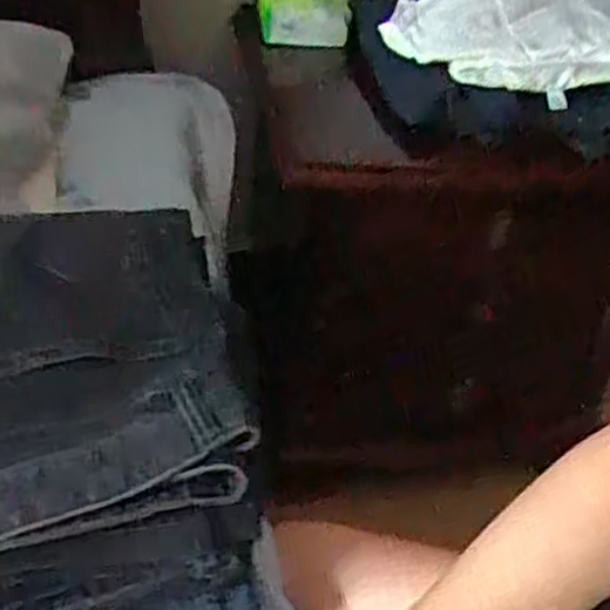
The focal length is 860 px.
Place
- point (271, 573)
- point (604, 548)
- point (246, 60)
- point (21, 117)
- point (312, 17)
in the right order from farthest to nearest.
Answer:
1. point (246, 60)
2. point (312, 17)
3. point (21, 117)
4. point (271, 573)
5. point (604, 548)

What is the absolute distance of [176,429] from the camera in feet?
1.423

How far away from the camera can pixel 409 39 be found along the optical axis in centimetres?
93.3

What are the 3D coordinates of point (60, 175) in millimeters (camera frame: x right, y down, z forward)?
(-211, -112, 749)

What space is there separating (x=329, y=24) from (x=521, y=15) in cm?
22.0

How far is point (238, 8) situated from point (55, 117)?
0.278 meters

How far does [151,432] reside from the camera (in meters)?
0.437

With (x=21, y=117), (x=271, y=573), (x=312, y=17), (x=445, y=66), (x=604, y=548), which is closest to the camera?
(x=604, y=548)

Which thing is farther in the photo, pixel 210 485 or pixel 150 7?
pixel 150 7

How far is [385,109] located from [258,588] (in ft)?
1.781

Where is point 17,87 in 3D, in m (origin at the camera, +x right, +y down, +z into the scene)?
(-0.267, -0.202, 0.806)

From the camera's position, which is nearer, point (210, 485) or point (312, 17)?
point (210, 485)

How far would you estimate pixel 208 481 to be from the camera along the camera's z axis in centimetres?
42.7

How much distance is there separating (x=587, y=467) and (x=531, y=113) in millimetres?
522

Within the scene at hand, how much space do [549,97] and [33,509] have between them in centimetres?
67.7

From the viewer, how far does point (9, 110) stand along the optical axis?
79.0cm

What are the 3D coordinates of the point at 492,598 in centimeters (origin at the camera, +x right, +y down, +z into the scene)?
(8.8, 13.9, 40.4)

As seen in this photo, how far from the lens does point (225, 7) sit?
0.995 metres

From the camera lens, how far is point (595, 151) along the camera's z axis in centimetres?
86.7

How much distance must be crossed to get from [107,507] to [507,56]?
0.692 meters

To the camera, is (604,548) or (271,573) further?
(271,573)

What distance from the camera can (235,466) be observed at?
1.408ft

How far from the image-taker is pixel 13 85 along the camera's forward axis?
799 mm
